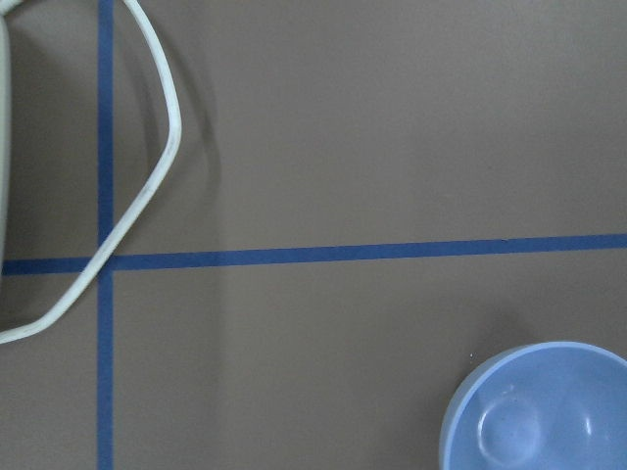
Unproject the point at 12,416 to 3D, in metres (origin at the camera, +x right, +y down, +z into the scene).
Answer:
(-0.166, 0.099, 0.249)

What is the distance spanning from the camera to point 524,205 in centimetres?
26.8

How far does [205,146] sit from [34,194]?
0.10 meters

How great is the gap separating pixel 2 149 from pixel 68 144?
47mm

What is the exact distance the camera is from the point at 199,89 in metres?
0.26

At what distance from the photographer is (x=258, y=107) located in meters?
0.26

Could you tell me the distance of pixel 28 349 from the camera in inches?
9.84

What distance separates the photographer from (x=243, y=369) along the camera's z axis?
0.836 feet

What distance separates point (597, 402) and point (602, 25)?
22.4cm

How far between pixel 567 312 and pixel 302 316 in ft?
0.51

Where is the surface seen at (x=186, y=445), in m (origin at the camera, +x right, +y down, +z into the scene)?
(-0.071, 0.116, 0.253)

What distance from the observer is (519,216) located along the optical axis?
10.54 inches

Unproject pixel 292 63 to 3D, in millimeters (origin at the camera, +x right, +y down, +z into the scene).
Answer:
(-12, -100, 260)

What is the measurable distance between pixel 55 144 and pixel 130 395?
14.6 cm

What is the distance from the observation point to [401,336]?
0.853ft

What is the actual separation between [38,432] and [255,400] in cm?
12.0

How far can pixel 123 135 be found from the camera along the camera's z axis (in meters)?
0.26

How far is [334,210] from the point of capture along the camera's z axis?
0.26 m
